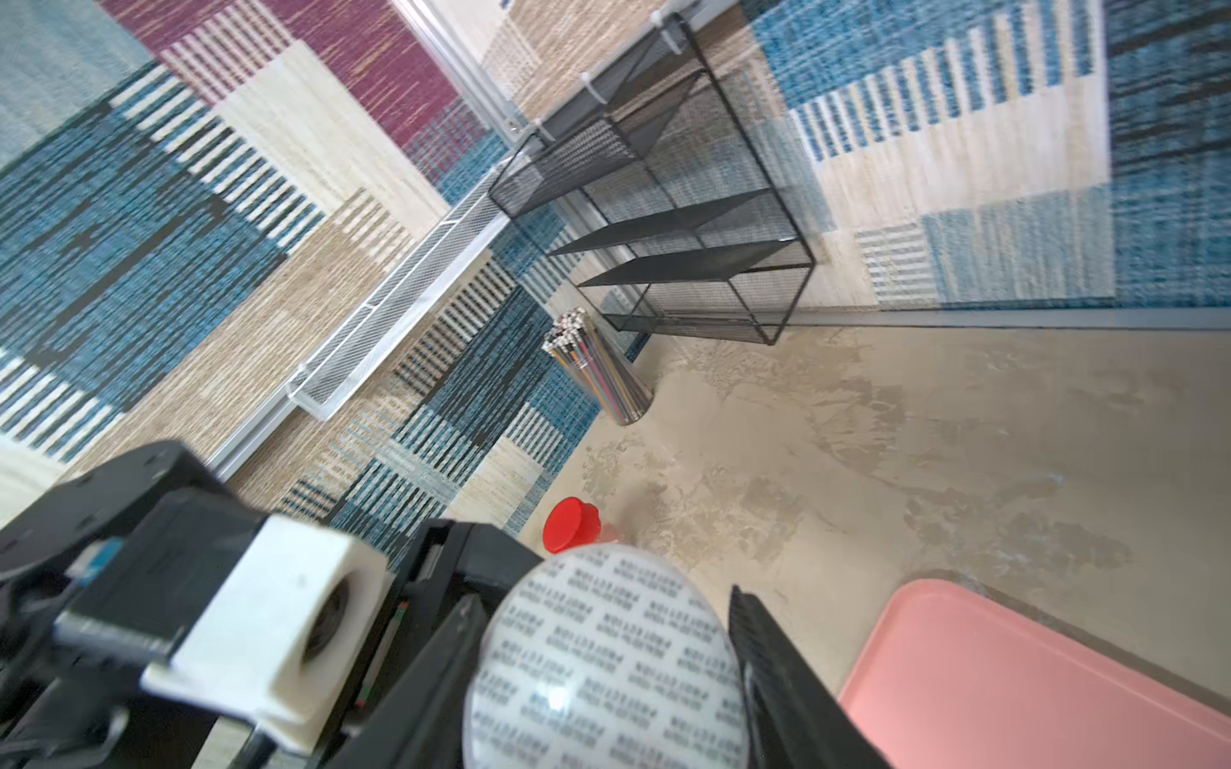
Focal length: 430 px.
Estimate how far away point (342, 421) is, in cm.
64.6
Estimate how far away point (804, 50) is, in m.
0.40
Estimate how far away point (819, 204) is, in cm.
50.6
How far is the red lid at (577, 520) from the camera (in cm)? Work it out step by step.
True size ~ 7.1 cm
Edges: (543, 531), (598, 515)
Apparent size = sqrt((598 - 543)**2 + (531 - 515)**2) = 57 px
Distance from the camera = focal length * true size / apparent size = 430 * 7.1 / 57 = 53.6 cm
